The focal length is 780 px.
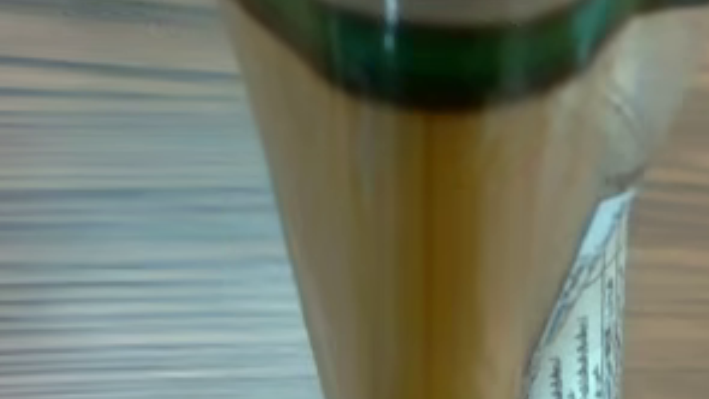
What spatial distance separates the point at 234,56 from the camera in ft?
0.426

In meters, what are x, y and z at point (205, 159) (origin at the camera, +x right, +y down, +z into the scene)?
(-0.025, -0.007, 0.139)

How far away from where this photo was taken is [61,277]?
14.9cm

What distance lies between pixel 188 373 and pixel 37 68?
68 millimetres

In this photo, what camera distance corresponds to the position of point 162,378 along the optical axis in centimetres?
16.4

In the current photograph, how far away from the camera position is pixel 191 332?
0.159 metres

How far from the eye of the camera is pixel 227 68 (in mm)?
131

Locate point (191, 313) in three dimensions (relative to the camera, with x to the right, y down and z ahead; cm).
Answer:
(-3.1, 2.2, 15.6)

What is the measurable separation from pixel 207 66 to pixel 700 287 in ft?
0.375

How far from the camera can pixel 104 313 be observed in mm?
154

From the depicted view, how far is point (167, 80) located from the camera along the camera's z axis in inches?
5.17

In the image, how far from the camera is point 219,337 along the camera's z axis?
0.160m

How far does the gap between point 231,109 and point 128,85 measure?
1.7cm

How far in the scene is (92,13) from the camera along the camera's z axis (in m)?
0.124

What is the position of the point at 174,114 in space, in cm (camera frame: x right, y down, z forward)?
(-3.0, -1.4, 13.4)

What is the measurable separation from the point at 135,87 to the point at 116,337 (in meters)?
0.053
